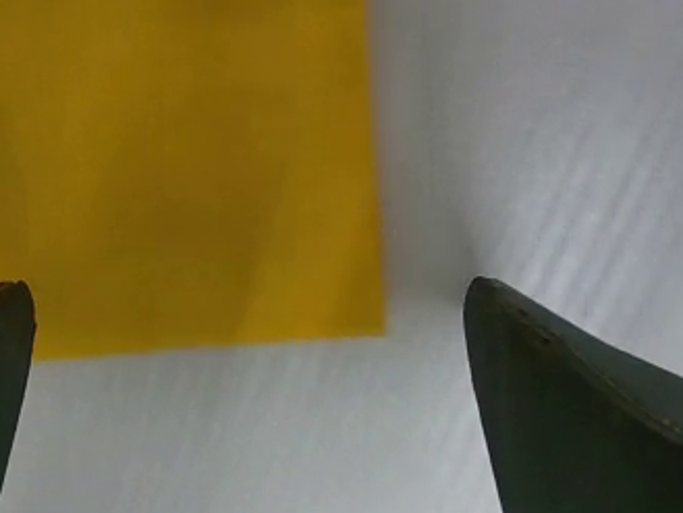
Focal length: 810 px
**Give me the depth of the spot at (383, 106).**
145mm.

**Let me know the depth of the spot at (241, 79).**
I'd estimate 142mm.

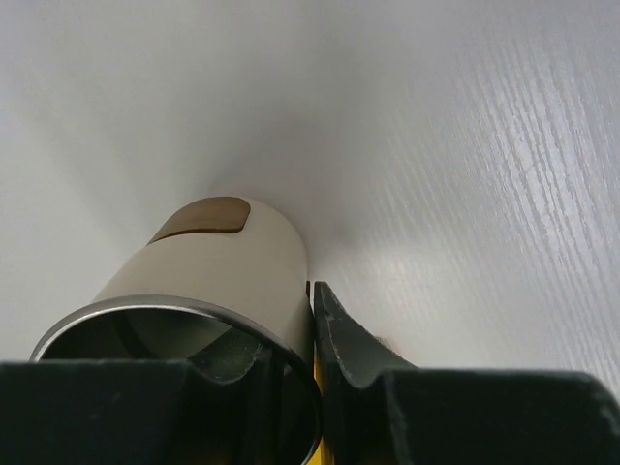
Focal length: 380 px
**Give me the depth of the spot at (576, 107).**
128mm.

**Let me know the depth of the spot at (412, 108).**
I'd estimate 141mm.

